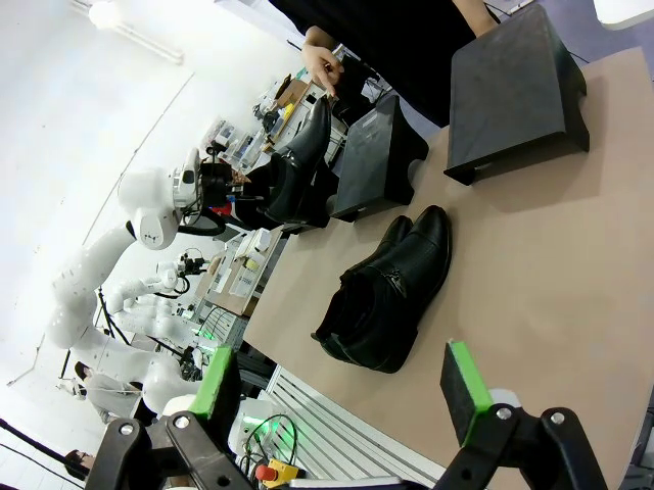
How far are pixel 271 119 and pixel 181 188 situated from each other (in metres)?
4.053

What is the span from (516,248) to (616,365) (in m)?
0.208

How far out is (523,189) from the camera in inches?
17.85

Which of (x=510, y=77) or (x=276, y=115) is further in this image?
(x=276, y=115)

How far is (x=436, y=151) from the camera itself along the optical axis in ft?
2.362

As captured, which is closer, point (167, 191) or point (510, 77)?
point (510, 77)

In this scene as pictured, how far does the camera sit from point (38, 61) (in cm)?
356.0

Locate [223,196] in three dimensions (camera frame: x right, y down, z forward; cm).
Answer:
(-21.3, -11.2, 72.9)

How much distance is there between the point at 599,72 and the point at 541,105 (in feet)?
0.525

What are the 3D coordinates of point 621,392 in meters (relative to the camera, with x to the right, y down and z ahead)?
(0.250, 0.120, 0.225)

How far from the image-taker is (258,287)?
84.22 inches

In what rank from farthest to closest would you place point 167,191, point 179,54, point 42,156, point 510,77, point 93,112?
point 179,54 → point 93,112 → point 42,156 → point 167,191 → point 510,77

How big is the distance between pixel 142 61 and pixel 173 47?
49.2cm

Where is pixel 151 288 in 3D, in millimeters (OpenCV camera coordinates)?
(-1097, 230, 2122)

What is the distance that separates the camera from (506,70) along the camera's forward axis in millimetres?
442

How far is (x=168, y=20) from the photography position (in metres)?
3.934

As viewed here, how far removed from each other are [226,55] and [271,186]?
4740 millimetres

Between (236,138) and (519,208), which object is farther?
(236,138)

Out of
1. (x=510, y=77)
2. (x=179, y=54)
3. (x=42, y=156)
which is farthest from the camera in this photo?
(x=179, y=54)

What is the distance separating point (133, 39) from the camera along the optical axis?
419.0 centimetres

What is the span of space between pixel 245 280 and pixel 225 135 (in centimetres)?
343.7

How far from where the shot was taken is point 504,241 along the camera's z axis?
0.445 metres

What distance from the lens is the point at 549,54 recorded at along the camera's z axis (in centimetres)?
36.7
